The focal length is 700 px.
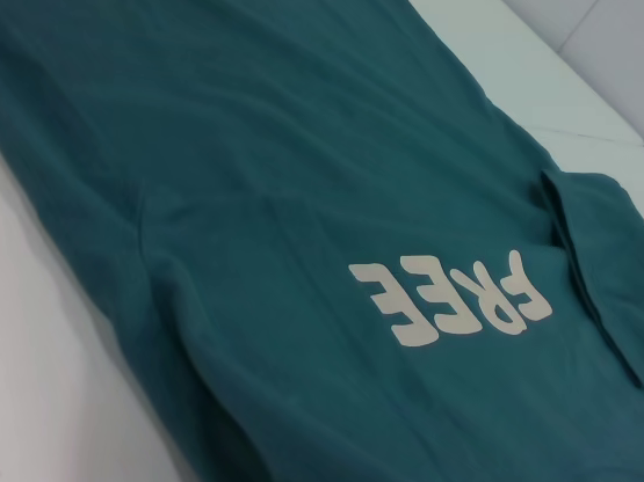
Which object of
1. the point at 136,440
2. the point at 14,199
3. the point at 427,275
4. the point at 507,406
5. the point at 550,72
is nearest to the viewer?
the point at 136,440

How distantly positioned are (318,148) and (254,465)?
0.23 m

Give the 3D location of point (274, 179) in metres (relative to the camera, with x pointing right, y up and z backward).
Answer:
(-0.026, 0.034, -0.384)

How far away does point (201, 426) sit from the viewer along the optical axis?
24.3 cm

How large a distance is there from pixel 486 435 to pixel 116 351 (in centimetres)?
16.8

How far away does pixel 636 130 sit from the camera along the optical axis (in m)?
0.90

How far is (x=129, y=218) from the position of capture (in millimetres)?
297

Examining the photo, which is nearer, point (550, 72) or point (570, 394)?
point (570, 394)

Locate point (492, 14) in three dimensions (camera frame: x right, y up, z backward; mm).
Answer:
(225, 300, -938)

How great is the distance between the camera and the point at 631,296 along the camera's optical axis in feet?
1.61

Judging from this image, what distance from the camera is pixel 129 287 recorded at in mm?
266

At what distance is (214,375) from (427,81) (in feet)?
1.42

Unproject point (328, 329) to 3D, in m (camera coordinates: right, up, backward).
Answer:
(0.003, -0.039, -0.310)

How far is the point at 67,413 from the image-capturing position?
229 mm

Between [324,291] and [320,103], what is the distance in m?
0.19

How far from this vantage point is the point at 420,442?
293mm

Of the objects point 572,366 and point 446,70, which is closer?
point 572,366

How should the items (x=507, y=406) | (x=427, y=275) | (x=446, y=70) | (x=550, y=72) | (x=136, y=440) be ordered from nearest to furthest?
(x=136, y=440)
(x=507, y=406)
(x=427, y=275)
(x=446, y=70)
(x=550, y=72)

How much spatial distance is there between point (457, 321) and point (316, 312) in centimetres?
9.8

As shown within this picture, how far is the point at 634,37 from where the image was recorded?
89.8 cm

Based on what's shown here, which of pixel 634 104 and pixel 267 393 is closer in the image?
pixel 267 393

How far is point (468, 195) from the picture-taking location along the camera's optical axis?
19.40 inches

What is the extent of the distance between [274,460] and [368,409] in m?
0.07
